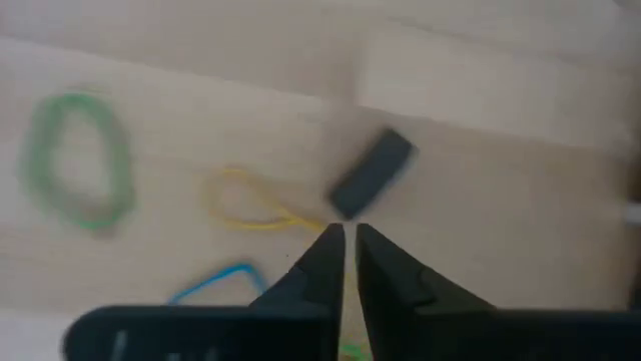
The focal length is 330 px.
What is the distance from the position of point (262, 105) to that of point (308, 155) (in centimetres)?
3.5

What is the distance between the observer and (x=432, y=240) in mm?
184

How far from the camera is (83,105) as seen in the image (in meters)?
0.16

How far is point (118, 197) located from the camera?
0.17 meters

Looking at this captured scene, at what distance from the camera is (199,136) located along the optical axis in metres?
0.17

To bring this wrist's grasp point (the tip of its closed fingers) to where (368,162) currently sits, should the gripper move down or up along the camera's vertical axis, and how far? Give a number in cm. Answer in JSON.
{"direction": "up", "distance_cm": 2.7}

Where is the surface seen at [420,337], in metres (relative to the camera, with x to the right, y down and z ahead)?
(0.017, 0.027, 0.054)

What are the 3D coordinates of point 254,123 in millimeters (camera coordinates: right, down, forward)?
(-34, -29, 169)

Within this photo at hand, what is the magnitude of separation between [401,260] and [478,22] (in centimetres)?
15.3

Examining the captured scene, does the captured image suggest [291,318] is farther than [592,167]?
No

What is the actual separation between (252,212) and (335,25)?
0.11 metres

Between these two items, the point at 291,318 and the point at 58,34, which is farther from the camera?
the point at 58,34

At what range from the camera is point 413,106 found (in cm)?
17.2

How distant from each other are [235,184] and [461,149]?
0.12 meters

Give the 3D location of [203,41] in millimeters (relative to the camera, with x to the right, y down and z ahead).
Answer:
(-58, -69, 162)

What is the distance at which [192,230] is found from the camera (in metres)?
0.17

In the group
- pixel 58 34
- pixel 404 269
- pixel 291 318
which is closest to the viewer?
pixel 291 318

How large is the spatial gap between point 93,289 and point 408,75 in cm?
20.5

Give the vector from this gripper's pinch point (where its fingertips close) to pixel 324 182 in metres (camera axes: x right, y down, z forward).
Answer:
(-0.008, -0.017, 0.066)

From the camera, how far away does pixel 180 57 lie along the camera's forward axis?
16.2 cm

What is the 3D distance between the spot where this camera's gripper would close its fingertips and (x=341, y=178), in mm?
69

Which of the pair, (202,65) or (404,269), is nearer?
(404,269)

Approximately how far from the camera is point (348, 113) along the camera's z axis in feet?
0.56

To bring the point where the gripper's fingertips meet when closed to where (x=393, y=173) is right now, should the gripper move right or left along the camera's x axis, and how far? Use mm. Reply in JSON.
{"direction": "right", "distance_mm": 28}

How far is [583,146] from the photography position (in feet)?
0.59

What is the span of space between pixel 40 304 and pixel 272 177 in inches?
5.72

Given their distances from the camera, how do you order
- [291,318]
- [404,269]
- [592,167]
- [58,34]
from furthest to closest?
[592,167] > [58,34] > [404,269] > [291,318]
